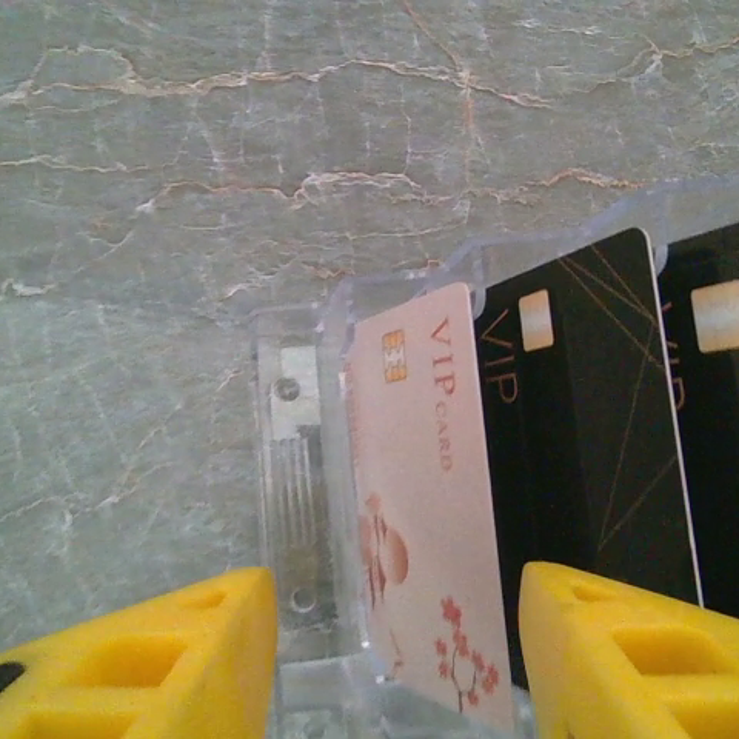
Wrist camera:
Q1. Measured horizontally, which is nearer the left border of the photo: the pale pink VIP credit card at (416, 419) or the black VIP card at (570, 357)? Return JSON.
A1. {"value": "the pale pink VIP credit card"}

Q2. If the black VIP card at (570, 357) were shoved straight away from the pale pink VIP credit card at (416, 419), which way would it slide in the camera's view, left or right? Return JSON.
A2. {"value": "right"}

